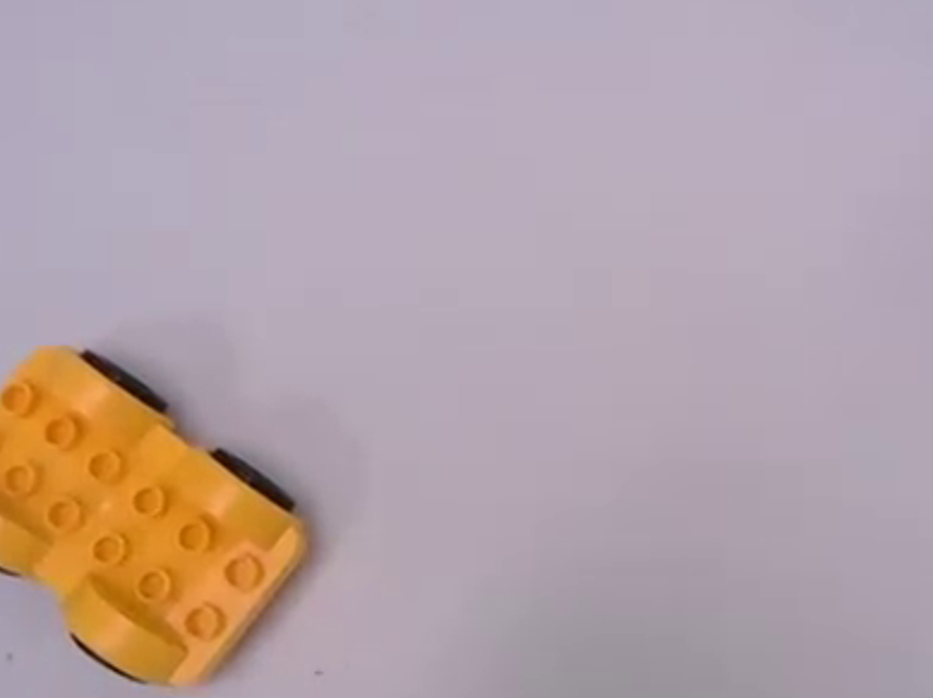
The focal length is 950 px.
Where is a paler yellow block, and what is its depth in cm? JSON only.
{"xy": [166, 543], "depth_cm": 24.8}
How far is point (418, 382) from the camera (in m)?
0.279
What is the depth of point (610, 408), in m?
0.278
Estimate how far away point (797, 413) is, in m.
0.279
